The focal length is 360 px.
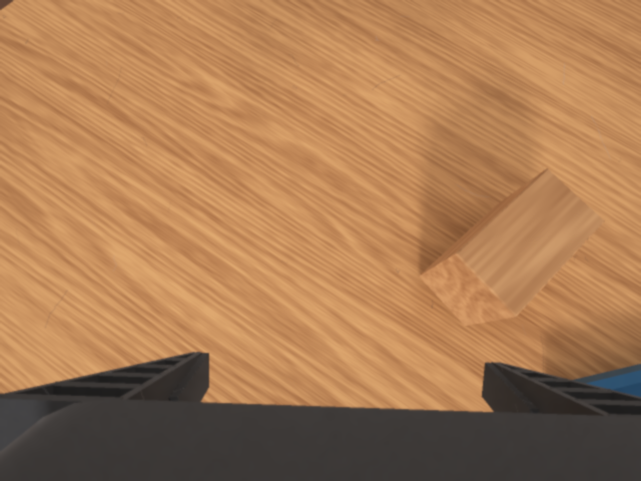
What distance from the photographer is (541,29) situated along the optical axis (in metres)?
0.289

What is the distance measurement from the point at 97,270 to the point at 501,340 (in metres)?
0.234

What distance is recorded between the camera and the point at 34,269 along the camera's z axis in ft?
0.655

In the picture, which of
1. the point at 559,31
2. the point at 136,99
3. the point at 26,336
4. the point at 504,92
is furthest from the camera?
the point at 559,31

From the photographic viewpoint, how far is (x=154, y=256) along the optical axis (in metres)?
0.208

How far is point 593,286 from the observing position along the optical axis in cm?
22.5

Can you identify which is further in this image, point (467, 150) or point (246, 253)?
point (467, 150)

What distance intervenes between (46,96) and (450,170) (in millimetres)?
268

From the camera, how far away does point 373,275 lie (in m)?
0.215

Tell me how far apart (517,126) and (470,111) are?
35 millimetres

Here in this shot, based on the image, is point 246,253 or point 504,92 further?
point 504,92

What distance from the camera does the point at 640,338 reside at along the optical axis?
217 millimetres

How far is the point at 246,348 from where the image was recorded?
0.645 ft

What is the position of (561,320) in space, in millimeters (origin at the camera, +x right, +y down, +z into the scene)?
(145, 48, 216)

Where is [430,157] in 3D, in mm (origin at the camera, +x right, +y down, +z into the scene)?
(74, -56, 244)

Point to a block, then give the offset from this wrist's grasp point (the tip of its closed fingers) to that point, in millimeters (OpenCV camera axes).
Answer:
[512, 252], offset (83, -38, 56)

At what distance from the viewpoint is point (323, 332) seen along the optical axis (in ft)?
0.664

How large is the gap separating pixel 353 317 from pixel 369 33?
0.212 meters
